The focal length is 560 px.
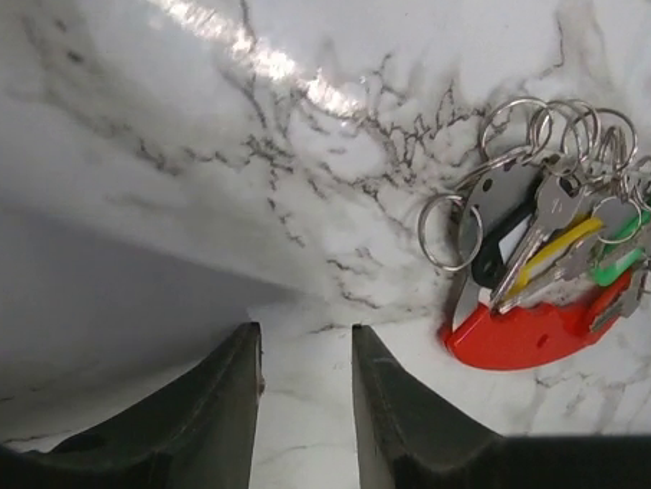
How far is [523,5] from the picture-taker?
159mm

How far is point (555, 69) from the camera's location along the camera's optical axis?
0.177 m

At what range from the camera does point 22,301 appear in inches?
4.52

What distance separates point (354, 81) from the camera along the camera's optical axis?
5.44 inches

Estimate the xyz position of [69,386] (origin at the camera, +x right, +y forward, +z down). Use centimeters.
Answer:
(-5.9, 12.8, 3.3)

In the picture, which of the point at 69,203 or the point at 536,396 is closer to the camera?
the point at 69,203

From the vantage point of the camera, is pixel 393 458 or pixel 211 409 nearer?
pixel 393 458

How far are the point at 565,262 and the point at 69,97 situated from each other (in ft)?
0.588

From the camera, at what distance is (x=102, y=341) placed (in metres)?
0.129

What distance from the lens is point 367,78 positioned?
0.140m

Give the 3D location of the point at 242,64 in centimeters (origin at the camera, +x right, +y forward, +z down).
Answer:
(-1.8, 12.1, -3.8)

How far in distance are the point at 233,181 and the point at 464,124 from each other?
0.073 m

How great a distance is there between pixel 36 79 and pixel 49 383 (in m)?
0.066

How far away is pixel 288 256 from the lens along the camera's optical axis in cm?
14.8

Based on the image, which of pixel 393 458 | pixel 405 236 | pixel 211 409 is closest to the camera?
pixel 393 458

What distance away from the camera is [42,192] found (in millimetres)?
109

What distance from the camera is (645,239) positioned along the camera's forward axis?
0.247 m

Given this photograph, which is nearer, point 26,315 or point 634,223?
point 26,315

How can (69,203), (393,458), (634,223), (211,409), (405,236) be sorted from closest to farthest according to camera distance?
1. (393,458)
2. (211,409)
3. (69,203)
4. (405,236)
5. (634,223)

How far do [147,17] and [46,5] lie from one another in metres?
0.017

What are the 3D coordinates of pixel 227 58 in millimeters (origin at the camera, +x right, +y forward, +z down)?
(-20, 119, -39)

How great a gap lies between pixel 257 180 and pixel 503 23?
0.083 meters

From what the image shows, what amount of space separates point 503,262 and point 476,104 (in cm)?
5.5
